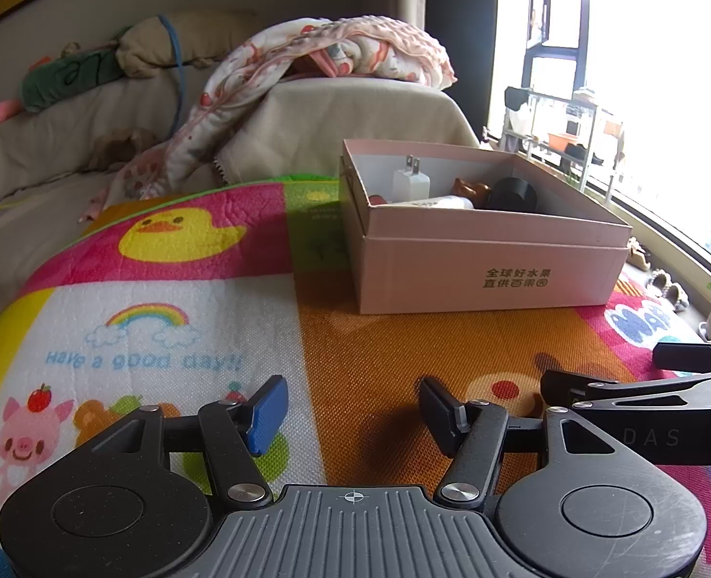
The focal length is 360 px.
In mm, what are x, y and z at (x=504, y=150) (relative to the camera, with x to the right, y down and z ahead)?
(1165, -1091, 2526)

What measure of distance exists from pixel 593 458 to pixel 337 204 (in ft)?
1.10

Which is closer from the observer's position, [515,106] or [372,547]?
[372,547]

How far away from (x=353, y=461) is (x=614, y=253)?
0.727ft

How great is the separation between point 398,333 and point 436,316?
3.0cm

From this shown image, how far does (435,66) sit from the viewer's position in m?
0.49

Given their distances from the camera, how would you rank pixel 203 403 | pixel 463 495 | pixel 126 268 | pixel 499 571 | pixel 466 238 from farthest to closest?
1. pixel 126 268
2. pixel 466 238
3. pixel 203 403
4. pixel 463 495
5. pixel 499 571

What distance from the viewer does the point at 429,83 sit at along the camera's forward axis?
537mm

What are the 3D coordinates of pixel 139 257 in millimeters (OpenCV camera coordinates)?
(-177, -27, 259)

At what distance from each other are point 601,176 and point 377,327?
7.681 ft

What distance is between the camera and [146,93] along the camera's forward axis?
0.81 meters

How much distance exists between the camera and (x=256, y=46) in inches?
17.72

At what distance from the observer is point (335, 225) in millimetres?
321

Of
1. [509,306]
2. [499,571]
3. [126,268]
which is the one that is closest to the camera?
[499,571]

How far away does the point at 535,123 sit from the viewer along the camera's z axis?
2237 mm

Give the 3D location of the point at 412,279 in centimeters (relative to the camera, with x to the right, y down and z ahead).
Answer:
(3.2, -0.5, 20.4)

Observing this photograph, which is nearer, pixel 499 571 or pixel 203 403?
pixel 499 571

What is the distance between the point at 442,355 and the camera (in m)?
0.19

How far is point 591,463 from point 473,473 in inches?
1.09

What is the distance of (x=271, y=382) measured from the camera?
0.434 feet

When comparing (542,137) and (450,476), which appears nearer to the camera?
(450,476)

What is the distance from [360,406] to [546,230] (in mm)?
149

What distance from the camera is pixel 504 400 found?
6.44 inches
